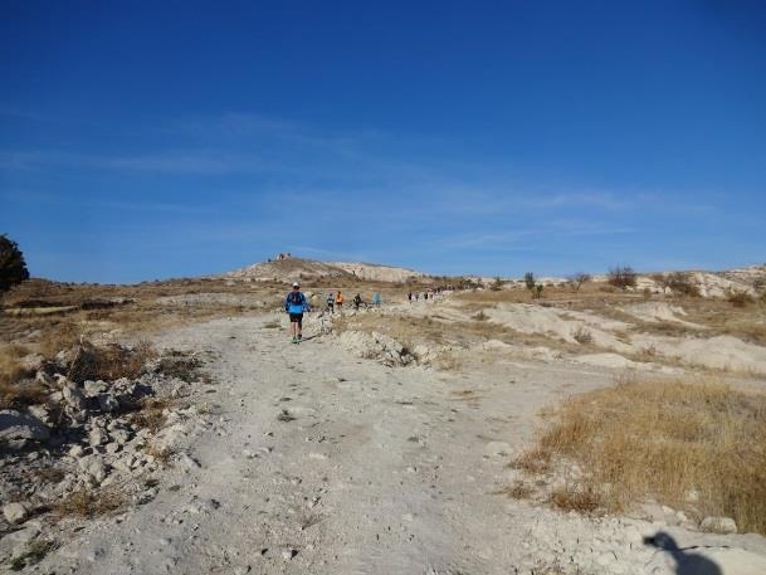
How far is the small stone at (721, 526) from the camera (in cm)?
575.0
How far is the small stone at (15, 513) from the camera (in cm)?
564.5
